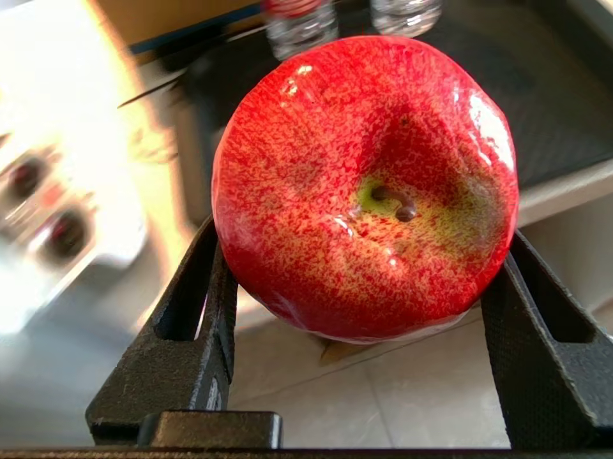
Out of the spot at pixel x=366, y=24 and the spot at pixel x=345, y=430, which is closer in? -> spot at pixel x=366, y=24
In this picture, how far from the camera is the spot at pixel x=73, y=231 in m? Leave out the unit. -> 0.366
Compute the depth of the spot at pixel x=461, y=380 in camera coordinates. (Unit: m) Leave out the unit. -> 1.051
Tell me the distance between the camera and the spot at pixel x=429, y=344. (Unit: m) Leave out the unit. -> 1.104
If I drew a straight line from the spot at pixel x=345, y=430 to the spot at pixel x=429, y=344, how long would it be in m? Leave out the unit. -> 0.315
